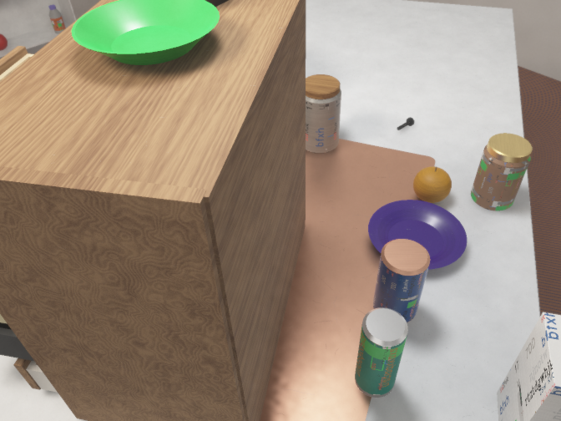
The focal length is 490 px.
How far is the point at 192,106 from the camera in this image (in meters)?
0.40

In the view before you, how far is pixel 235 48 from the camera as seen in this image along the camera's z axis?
0.48 m

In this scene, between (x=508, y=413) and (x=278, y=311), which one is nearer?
(x=508, y=413)

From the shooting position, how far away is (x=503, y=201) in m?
0.87

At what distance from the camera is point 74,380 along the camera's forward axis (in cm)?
55.5

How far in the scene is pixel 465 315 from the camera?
2.418 feet

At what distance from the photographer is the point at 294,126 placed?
2.077 ft

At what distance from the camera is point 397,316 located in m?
0.58

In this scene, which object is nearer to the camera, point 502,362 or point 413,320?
point 502,362

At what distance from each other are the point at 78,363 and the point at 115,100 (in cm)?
28.8

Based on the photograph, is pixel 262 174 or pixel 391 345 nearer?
pixel 262 174

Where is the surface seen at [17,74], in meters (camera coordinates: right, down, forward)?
(-0.243, -0.125, 0.454)

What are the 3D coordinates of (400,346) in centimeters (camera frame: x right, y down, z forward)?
(13.8, 15.7, 56.4)

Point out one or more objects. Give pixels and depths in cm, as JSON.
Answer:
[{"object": "plate", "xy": [421, 229], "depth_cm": 86.1}, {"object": "can", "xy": [401, 276], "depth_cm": 64.8}, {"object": "jar", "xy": [322, 113], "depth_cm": 96.3}, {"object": "box", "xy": [548, 374], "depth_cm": 47.9}]

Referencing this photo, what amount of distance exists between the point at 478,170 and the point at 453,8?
3.075ft

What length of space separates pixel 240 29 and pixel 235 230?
0.767ft

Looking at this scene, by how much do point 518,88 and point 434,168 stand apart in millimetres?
495

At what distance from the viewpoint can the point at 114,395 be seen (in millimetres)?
562
